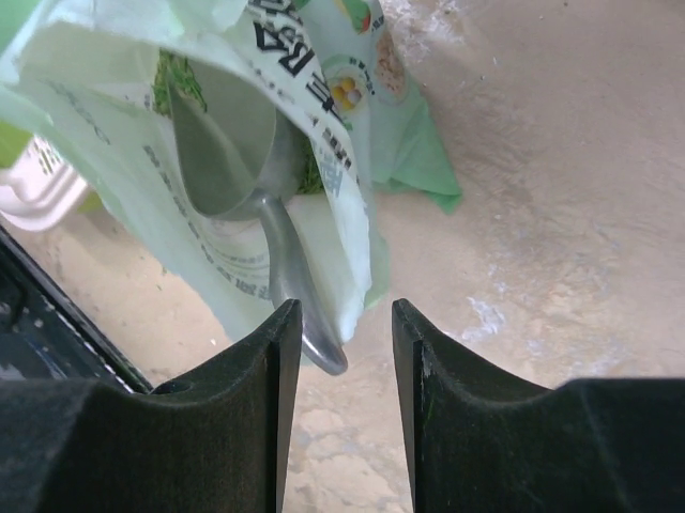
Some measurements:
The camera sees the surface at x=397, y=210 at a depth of 32.8 centimetres.
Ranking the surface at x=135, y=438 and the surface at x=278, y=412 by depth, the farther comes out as the surface at x=278, y=412.
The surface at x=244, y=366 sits 8.7 centimetres from the camera.
